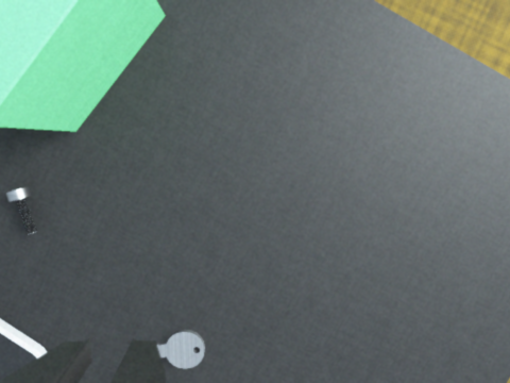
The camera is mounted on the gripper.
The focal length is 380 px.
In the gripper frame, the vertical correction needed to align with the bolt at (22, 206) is 20 mm up.
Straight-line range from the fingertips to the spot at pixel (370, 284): 160 mm.
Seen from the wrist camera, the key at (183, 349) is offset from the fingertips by 3 mm to the right.
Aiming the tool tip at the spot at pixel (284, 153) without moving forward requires 60 mm to the right and 48 mm up.
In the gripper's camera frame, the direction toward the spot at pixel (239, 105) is up.
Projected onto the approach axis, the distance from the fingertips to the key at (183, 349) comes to 108 mm.
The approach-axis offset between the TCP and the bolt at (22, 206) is 106 mm.
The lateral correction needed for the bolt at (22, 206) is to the left.
